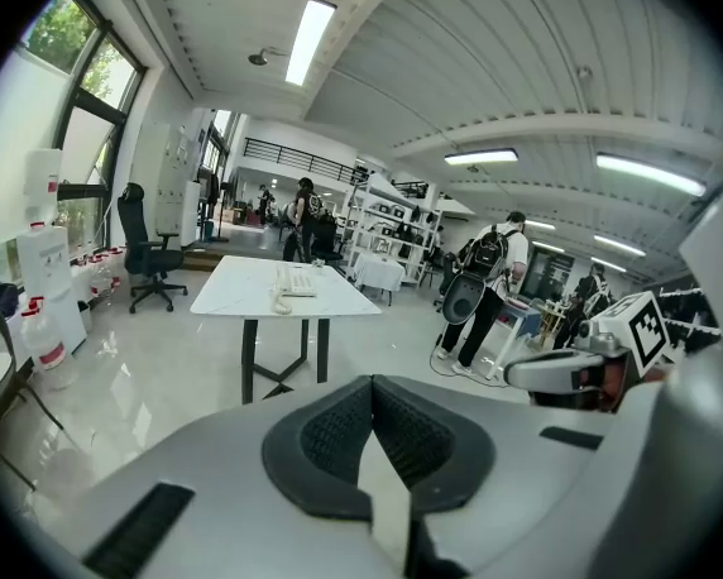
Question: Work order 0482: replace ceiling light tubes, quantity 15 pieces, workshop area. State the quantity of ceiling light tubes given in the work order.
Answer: 15 pieces

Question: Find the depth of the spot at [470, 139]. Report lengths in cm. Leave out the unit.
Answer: 203

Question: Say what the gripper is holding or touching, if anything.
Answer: Nothing that can be seen

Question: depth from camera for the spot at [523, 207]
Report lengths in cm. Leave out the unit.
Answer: 390

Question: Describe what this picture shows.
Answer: A wide-angle view from a gripper shows a bright, white workspace with a telephone on a table, an office chair by the windows and people wearing backpacks in the background.

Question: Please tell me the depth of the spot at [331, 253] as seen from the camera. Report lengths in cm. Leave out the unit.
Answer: 358

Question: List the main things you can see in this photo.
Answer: A white table with a corded telephone, a black office chair, a water dispenser, large water bottles, shelves, lockers, ceiling lights and several people are in view.

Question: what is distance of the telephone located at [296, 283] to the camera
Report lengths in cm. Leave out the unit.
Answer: 80

